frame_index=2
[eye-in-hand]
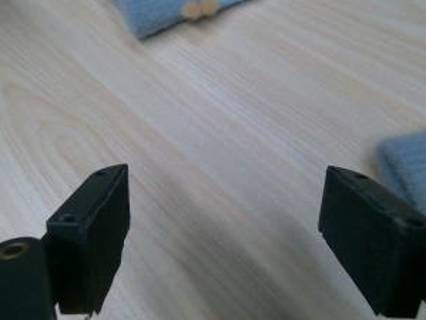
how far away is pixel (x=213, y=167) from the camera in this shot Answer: 13.6 cm
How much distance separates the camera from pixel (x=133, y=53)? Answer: 16.5 cm
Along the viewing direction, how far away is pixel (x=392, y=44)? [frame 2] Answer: 15.3 cm
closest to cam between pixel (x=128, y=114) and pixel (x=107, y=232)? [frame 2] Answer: Pixel (x=107, y=232)
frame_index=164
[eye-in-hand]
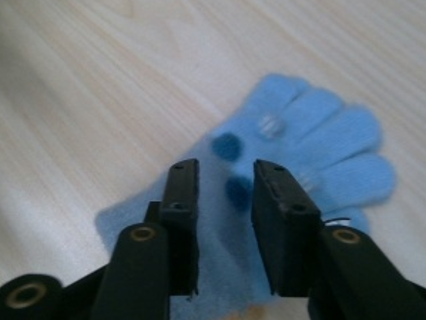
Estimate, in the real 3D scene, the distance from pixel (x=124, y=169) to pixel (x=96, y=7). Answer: 10.5 cm
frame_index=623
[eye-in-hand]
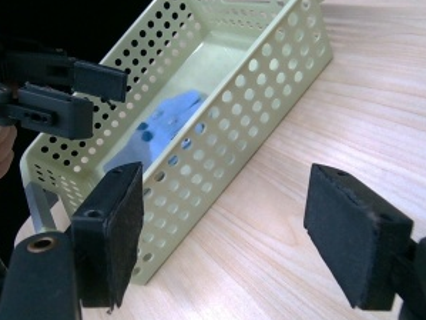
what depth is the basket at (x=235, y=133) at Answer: 25.0 cm
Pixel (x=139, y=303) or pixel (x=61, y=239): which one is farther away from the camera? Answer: Pixel (x=139, y=303)
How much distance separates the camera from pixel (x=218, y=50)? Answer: 38.5 cm
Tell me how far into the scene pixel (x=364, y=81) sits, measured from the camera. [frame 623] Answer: 25.5 cm
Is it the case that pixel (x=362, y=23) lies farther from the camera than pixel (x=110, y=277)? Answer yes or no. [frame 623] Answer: Yes
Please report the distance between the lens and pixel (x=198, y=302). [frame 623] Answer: 23.3 cm
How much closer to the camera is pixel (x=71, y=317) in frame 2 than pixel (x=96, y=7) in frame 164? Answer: 7.5 cm
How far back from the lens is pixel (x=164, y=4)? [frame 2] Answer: 15.8 cm
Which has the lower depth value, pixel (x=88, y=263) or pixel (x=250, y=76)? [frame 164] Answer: Pixel (x=88, y=263)
